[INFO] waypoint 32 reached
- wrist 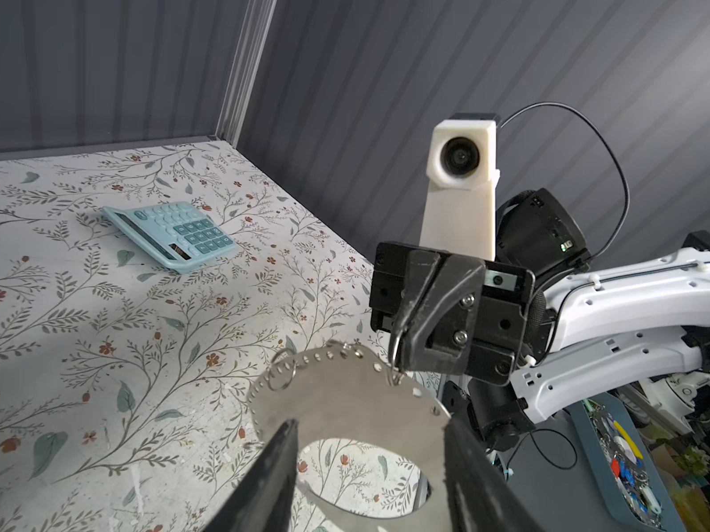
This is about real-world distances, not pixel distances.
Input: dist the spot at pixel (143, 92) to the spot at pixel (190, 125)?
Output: Close to 132 mm.
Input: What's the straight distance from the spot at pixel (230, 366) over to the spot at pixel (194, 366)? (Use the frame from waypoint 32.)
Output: That's roughly 40 mm.
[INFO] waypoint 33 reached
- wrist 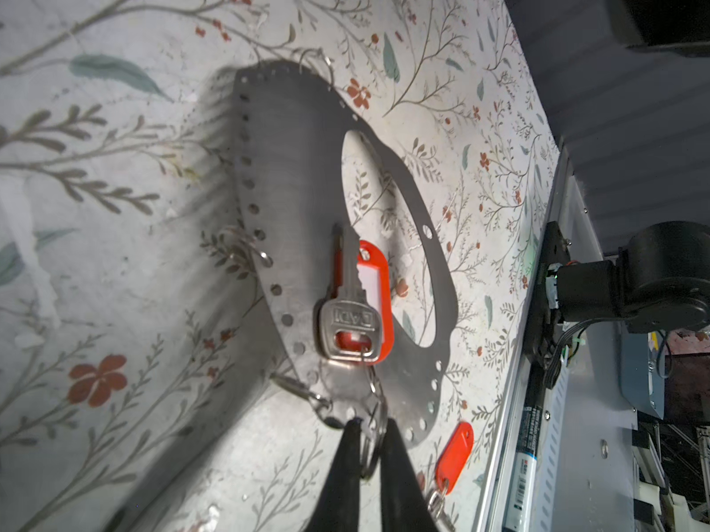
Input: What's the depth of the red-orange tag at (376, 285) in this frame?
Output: Estimated at 124 mm.
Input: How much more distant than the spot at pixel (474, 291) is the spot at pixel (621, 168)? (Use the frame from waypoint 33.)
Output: 248 mm farther.
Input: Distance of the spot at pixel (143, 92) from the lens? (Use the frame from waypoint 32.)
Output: 573 mm.
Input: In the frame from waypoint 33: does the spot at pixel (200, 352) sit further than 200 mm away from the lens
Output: No.
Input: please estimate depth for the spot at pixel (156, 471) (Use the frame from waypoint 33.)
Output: I'd say 101 mm.
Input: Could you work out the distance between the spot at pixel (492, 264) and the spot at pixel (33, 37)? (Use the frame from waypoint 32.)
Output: 622 mm or so.
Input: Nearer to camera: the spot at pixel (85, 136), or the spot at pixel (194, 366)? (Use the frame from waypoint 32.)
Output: I'd say the spot at pixel (194, 366).
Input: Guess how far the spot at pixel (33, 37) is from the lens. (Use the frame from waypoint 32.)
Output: That's 415 mm.
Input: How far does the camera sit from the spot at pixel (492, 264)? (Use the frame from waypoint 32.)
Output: Close to 189 mm.
